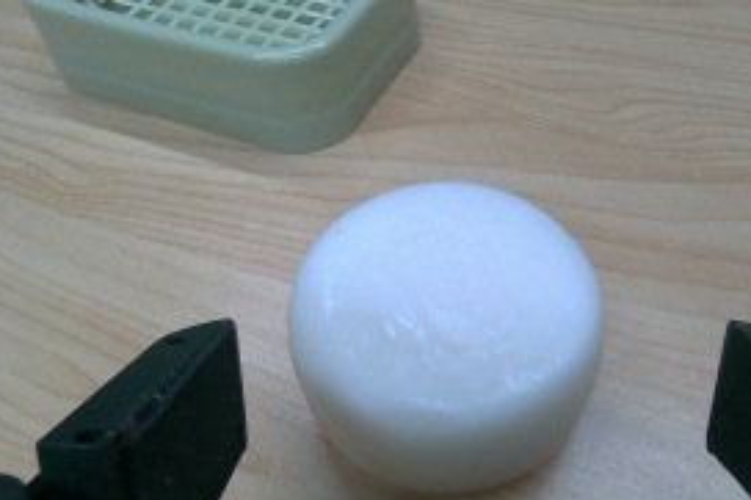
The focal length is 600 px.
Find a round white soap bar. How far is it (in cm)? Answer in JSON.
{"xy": [448, 332], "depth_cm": 11.2}
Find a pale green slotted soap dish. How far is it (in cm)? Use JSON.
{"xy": [236, 56], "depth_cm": 17.3}
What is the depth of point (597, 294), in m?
0.119
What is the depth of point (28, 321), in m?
0.162
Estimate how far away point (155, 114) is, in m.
0.207
